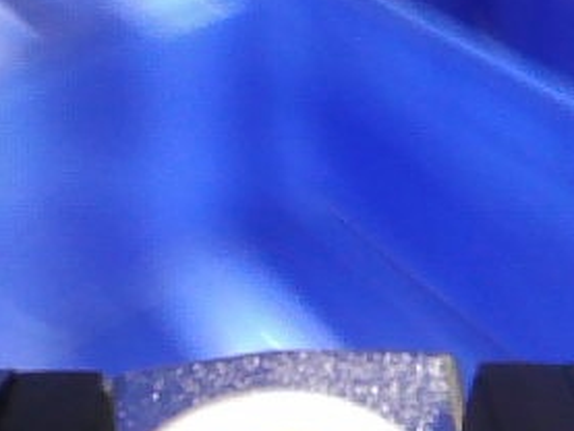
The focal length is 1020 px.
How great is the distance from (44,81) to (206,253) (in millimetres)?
146

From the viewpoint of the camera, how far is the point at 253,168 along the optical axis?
0.558 metres

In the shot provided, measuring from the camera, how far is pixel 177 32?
488 mm

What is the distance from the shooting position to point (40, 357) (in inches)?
20.80

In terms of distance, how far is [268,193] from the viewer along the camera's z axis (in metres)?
0.572

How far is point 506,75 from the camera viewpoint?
427mm

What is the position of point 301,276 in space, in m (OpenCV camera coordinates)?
(0.008, 0.033, 0.554)

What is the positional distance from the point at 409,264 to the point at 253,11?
0.155 metres

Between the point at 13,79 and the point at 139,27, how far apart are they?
6.4cm

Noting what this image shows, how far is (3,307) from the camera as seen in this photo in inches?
19.95

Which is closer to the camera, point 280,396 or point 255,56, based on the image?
point 280,396

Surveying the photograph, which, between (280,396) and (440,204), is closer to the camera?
(280,396)

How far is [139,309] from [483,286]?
182 millimetres

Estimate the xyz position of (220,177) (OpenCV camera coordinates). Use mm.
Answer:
(-35, -21, 546)

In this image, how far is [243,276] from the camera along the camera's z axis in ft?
1.835

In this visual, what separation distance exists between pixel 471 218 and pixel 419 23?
95 millimetres

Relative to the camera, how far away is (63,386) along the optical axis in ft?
0.360

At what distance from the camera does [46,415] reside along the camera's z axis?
0.106m

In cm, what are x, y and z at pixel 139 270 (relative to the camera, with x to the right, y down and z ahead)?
(-7.8, 2.9, 54.2)

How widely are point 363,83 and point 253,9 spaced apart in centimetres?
6.6

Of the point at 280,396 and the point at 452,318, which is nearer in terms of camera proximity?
the point at 280,396
